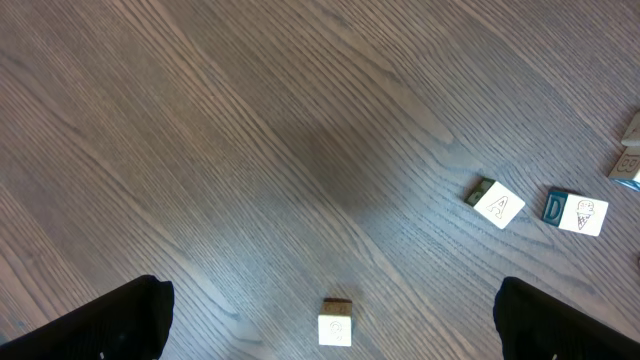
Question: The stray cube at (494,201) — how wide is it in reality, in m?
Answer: approx. 0.038 m

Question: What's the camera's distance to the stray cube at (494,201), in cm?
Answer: approx. 27.1 cm

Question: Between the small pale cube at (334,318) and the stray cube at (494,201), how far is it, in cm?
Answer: approx. 17.6 cm

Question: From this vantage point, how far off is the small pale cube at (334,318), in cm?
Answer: approx. 30.2 cm

